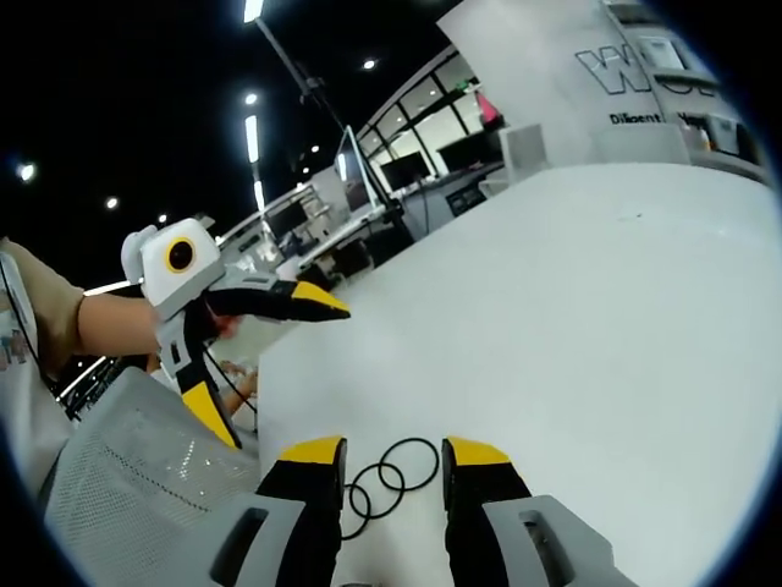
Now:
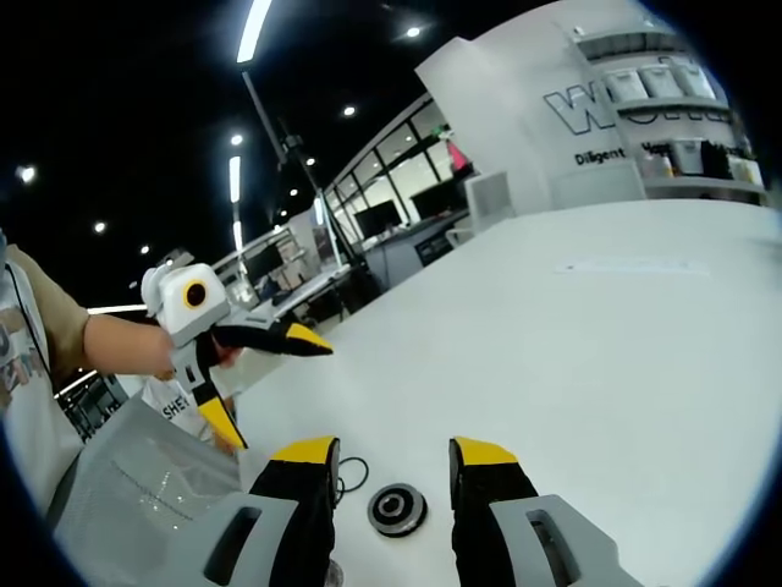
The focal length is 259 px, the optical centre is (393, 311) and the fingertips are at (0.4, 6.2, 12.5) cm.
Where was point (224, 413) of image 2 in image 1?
[210, 403]
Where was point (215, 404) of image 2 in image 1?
[201, 390]
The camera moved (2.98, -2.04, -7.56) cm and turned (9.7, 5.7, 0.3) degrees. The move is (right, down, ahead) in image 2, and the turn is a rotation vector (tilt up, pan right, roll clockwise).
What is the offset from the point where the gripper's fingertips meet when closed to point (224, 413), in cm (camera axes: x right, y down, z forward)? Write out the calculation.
In image 1: (210, 403)
Lens distortion: significant, but it mostly cancels in the depth
With the camera's turn undone = (210, 403) rotated by (-9.7, -5.7, -0.3) degrees = (151, 468)
Parallax in x = 151 - 224 = -73 px
Pixels from centre = 151 - 393 = -242 px
Depth = (focal length * move right - pixels from centre * move ahead) / parallax = (259 * 2.98 - (-242) * (-7.56)) / (-73) = (771.82 - 1829.52) / (-73) = -1057.7 / (-73) = 14.5 cm
Right of the camera ≈ -12.0 cm
Down from the camera ≈ 7.3 cm
From the fingertips = (right, down, depth) - fingertips = (-12.0, 7.3, 14.5) - (0.4, 6.2, 12.5) = (-12.4, 1.1, 2.0) cm
Between the fingers? no
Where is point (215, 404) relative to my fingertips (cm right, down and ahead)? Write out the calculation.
In image 1: (201, 390)
Lens distortion: significant, but it mostly cancels in the depth
With the camera's turn undone = (201, 390) rotated by (-9.7, -5.7, -0.3) degrees = (141, 452)
Parallax in x = 141 - 215 = -74 px
Pixels from centre = 141 - 393 = -252 px
Depth = (focal length * move right - pixels from centre * move ahead) / parallax = (259 * 2.98 - (-252) * (-7.56)) / (-74) = (771.82 - 1905.12) / (-74) = -1133.3 / (-74) = 15.3 cm
Right of the camera ≈ -13.4 cm
Down from the camera ≈ 7.0 cm
From the fingertips = (right, down, depth) - fingertips = (-13.4, 7.0, 15.3) - (0.4, 6.2, 12.5) = (-13.8, 0.8, 2.8) cm
Between the fingers? no
